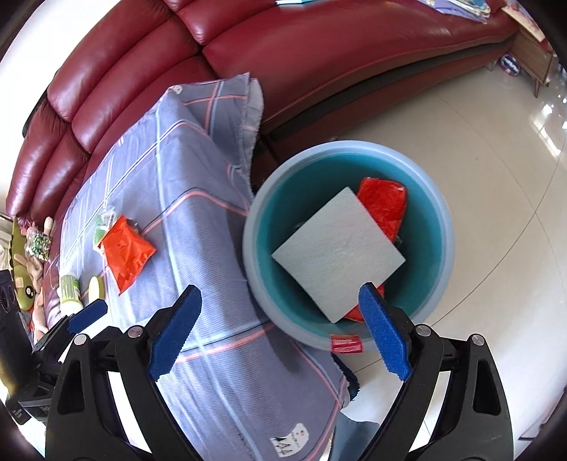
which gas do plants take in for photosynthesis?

carbon dioxide

The red wrapper at (383, 206) vs the spot at (242, 151): is the first one farther from the camera? Yes or no?

No.

Along the viewing direction, how far away is the orange wrapper at (126, 248)? (in centimetres)

21.8 centimeters.

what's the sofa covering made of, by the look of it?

It looks like leather or a leather-like material.

what depth is the spot at (340, 252) at
(in centimetres)

27.5 centimeters.

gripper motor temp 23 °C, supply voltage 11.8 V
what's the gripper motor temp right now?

The gripper motor is at 23 °C.

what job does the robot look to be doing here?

It looks like it's tidying up, putting wrappers and other litter into a bin.

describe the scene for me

A black gripper with blue parts is over a round teal tub holding a pale flat square and red wrappers, next to a blue striped cloth with more items on it and a dark red sofa.

I'm trying to tell which is farther from the camera, the teal bin at (354, 147) or the spot at (386, 114).

The spot at (386, 114).

